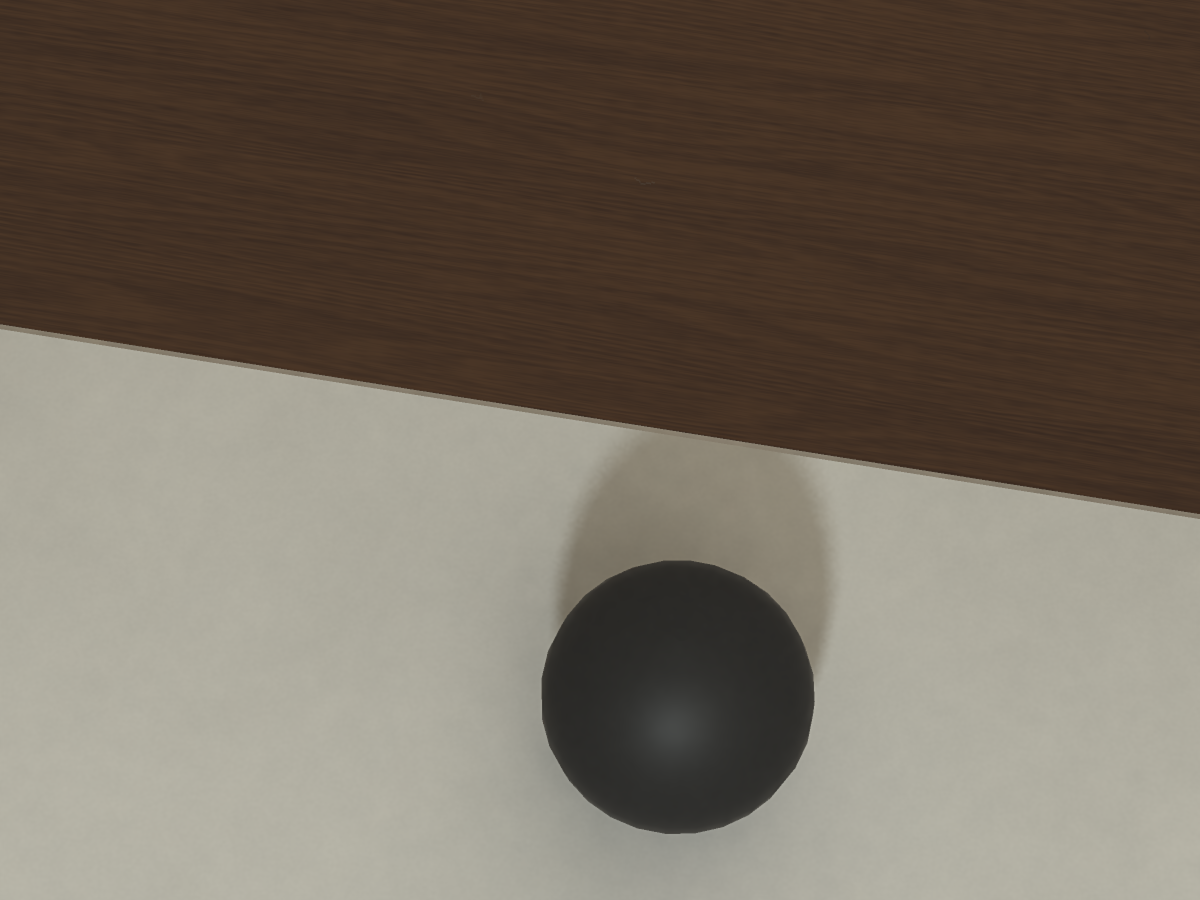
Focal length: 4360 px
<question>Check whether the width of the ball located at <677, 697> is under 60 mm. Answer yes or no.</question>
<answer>Yes.</answer>
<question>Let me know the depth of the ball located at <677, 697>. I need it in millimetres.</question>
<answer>It's roughly 614 mm from the lens.</answer>
